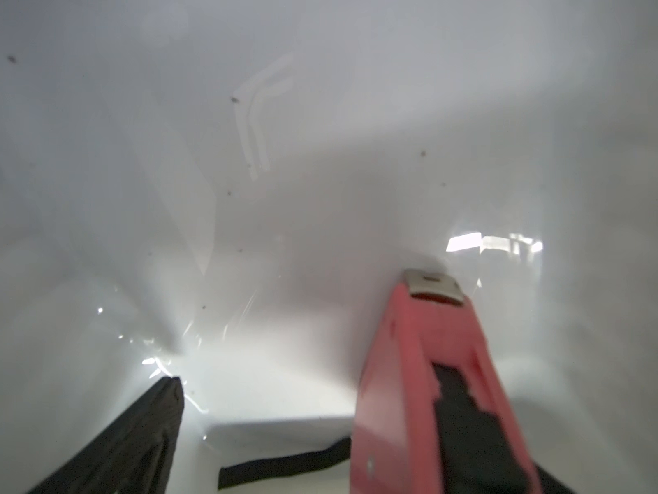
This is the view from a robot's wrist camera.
- What distance separates the spot at pixel column 426, row 298 from the camera (inches)? No need to be exact. Spell it out.
- three inches
- What distance separates the spot at pixel column 506, row 43 from the camera (inches)? No need to be exact. Spell it out.
- two inches
- What's the camera's distance to the spot at pixel column 371, row 233 (inches)? No need to be exact. Spell it out.
- three inches
- Depth-wise, which is further back, the spot at pixel column 48, row 99 or the spot at pixel column 244, row 346?
- the spot at pixel column 244, row 346
- Depth of the spot at pixel column 193, row 262 from the viewer (inches)? No need to be exact. Spell it out.
- three inches
- Is the spot at pixel column 117, row 462 in excess of 5 inches from the lens?
- no
